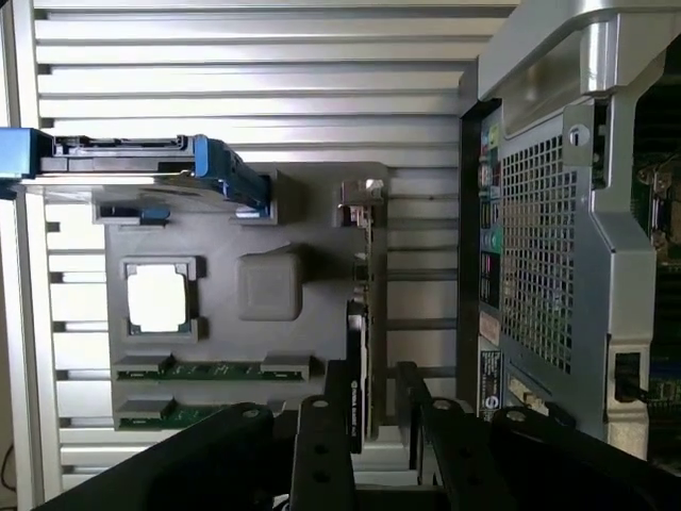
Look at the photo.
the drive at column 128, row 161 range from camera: 168 millimeters
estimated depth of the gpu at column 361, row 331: 249 millimeters
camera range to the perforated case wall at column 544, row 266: 213 millimeters
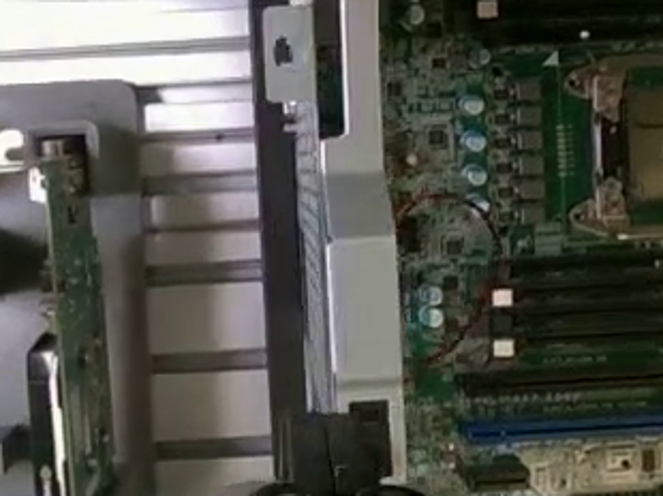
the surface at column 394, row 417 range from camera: 209 millimeters
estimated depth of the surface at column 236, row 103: 366 millimeters
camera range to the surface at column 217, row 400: 376 millimeters
